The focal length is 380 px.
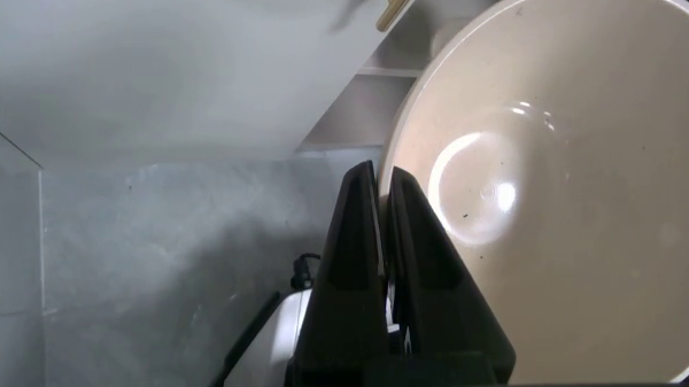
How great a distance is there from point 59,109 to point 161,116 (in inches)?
3.94

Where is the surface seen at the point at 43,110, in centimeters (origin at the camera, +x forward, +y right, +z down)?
(40.1, -31.9, -8.8)

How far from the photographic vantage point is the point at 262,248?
79.7cm

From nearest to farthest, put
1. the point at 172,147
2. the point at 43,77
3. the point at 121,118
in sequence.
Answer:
1. the point at 43,77
2. the point at 121,118
3. the point at 172,147

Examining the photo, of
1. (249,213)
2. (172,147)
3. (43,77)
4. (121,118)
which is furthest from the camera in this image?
(249,213)

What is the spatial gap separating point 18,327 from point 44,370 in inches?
4.80

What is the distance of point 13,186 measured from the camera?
55.5 centimetres

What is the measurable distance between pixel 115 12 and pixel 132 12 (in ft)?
0.04

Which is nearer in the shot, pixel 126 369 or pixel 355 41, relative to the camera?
pixel 355 41

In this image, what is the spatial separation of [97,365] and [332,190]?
0.56 metres

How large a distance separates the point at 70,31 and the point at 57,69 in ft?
0.21

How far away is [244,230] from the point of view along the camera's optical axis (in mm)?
788

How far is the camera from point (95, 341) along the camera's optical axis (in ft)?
2.12

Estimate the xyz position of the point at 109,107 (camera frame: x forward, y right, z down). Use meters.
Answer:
(0.417, -0.259, -0.095)

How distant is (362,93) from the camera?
832 mm

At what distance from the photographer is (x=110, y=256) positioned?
678mm

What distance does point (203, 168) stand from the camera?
78.1 centimetres

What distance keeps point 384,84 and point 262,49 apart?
0.55 meters

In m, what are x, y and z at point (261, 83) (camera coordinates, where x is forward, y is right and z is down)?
(0.419, -0.092, -0.122)

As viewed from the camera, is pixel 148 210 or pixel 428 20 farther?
pixel 148 210

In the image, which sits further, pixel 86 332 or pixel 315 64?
pixel 86 332

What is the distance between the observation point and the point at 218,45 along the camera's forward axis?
33.3 cm

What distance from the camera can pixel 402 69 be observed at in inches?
20.61
